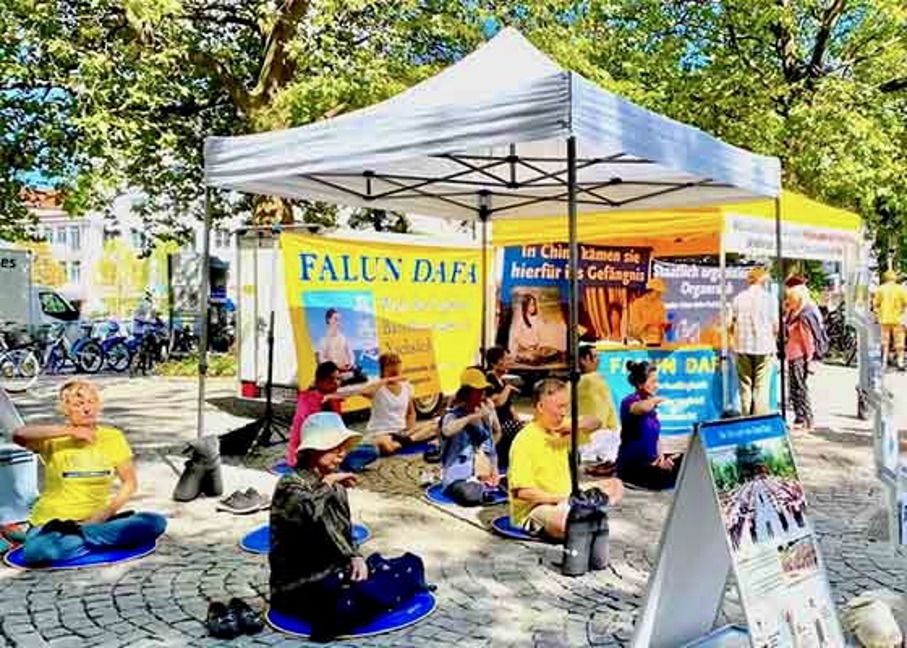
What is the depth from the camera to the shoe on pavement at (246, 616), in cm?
388.9
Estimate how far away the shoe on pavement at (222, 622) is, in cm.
382.6
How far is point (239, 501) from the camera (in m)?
6.062
